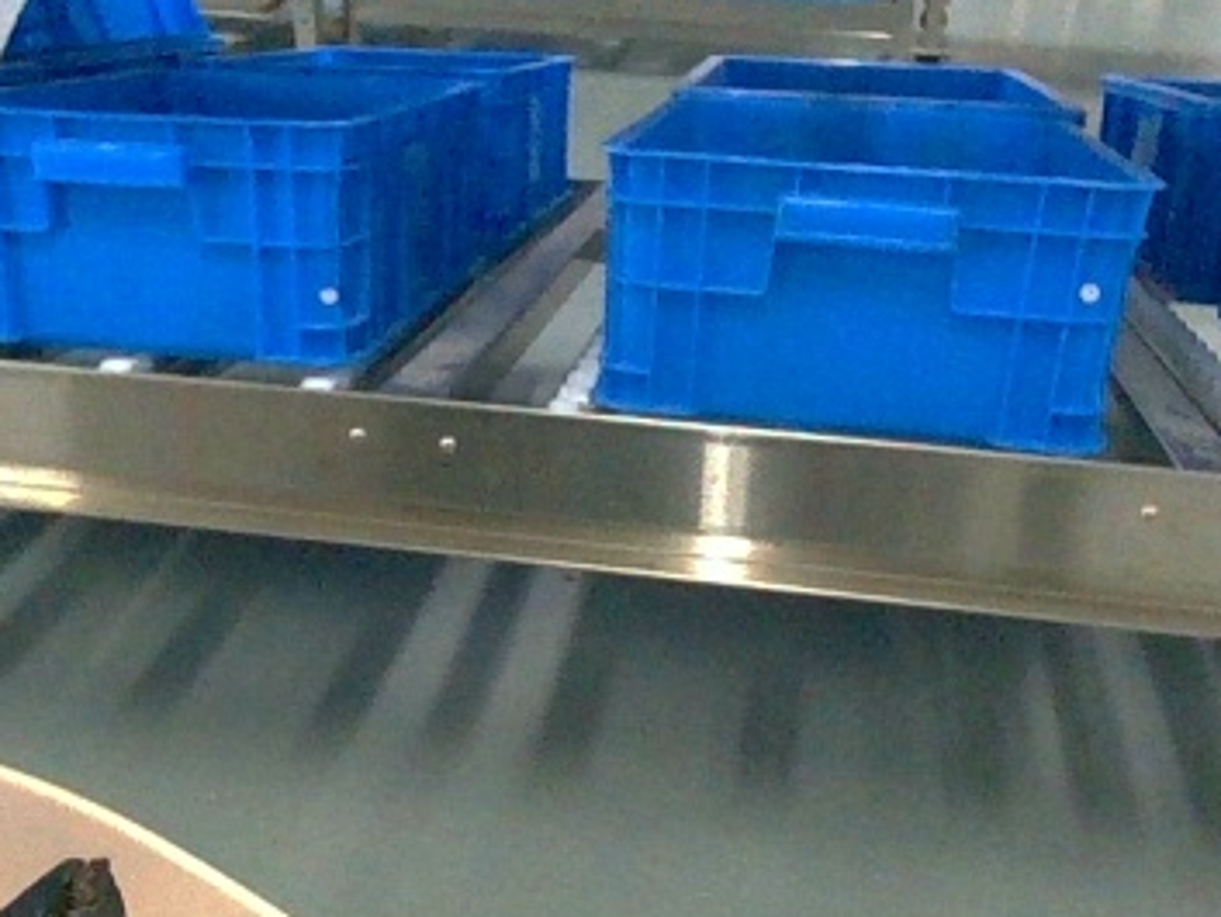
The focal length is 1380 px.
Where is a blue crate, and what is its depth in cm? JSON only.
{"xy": [828, 264], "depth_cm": 82.2}
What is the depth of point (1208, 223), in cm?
119.0
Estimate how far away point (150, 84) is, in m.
1.25
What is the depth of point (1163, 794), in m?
0.94
